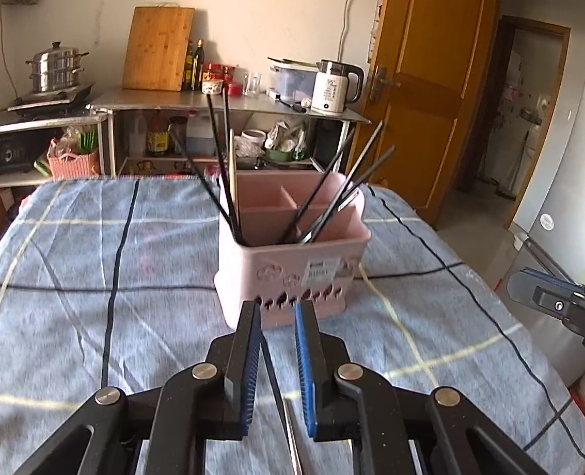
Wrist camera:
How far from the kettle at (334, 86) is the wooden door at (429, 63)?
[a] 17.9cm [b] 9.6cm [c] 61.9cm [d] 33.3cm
c
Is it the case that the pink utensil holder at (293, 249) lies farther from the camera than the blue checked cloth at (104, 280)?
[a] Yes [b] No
b
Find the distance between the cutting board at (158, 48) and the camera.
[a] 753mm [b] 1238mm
b
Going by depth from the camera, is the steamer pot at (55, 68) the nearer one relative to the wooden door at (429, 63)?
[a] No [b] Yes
b
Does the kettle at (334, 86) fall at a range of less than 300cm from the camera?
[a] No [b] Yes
b
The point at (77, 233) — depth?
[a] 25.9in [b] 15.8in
b
